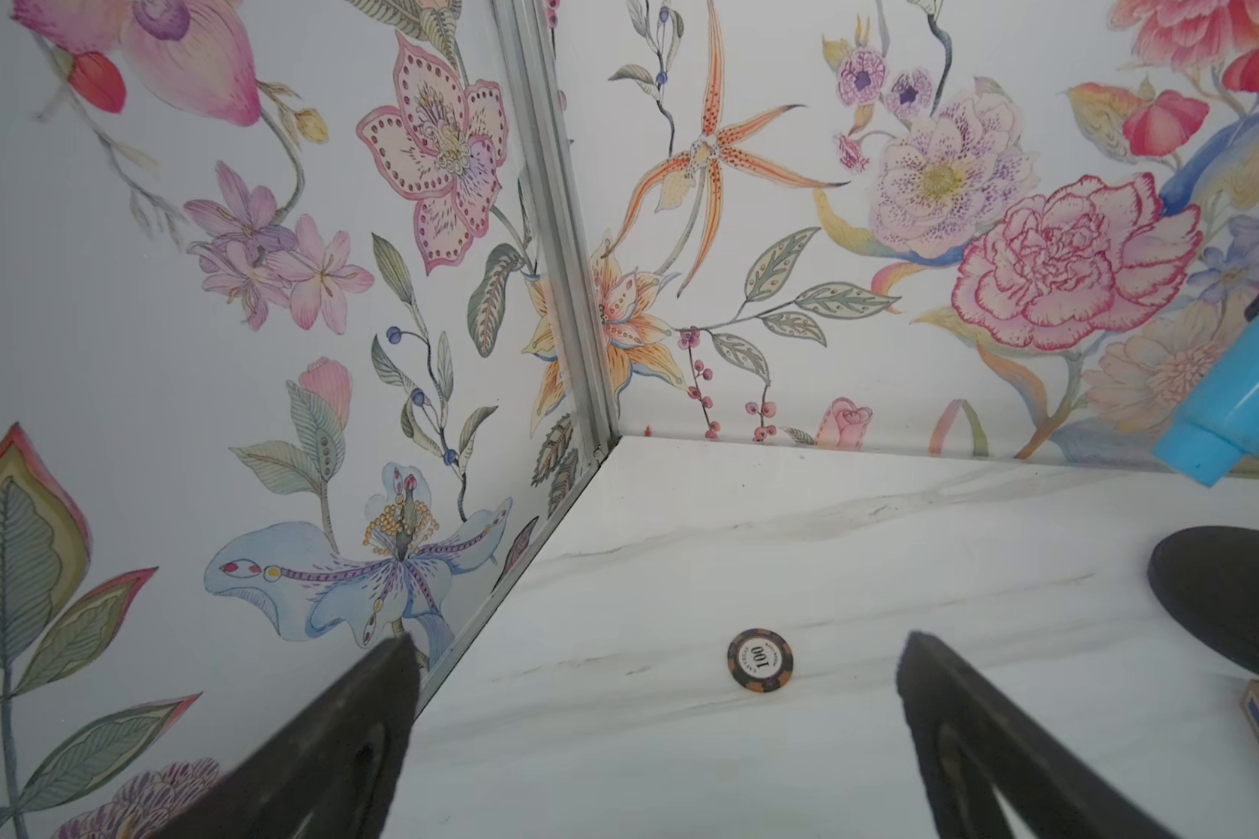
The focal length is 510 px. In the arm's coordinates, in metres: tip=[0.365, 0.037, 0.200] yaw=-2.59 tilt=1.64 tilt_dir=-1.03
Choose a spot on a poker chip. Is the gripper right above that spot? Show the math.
Poker chip: at (759, 653)
Spot straight below the gripper: below the image
Gap right in the image ~ 0.040 m
Gap up in the image ~ 0.164 m
Image right, in the arm's axes = (cos(yaw), sin(yaw)) = (cos(-2.59), sin(-2.59)) = (-0.852, -0.524)
Image up, in the arm's axes = (-sin(yaw), cos(yaw)) = (0.524, -0.852)
Move = gap right * image right + gap up * image up = 0.040 * (-0.852, -0.524) + 0.164 * (0.524, -0.852) = (0.052, -0.161) m
Target = tip + move = (0.365, 0.037) + (0.052, -0.161) = (0.417, -0.124) m
Length of the move = sqrt(0.052**2 + (-0.161)**2) = 0.169 m
Lined up (within 0.02 m)? 0.169 >= 0.02, so no
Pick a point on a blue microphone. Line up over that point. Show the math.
Blue microphone: at (1254, 409)
Spot straight below the gripper: below the image
Gap right in the image ~ 0.256 m
Gap up in the image ~ 0.129 m
Image right, in the arm's axes = (cos(yaw), sin(yaw)) = (cos(-2.59), sin(-2.59)) = (-0.852, -0.524)
Image up, in the arm's axes = (-sin(yaw), cos(yaw)) = (0.524, -0.852)
Move = gap right * image right + gap up * image up = 0.256 * (-0.852, -0.524) + 0.129 * (0.524, -0.852) = (-0.151, -0.244) m
Target = tip + move = (0.365, 0.037) + (-0.151, -0.244) = (0.214, -0.207) m
Length of the move = sqrt((-0.151)**2 + (-0.244)**2) = 0.287 m
Already lined up (within 0.02 m)? 0.287 >= 0.02, so no
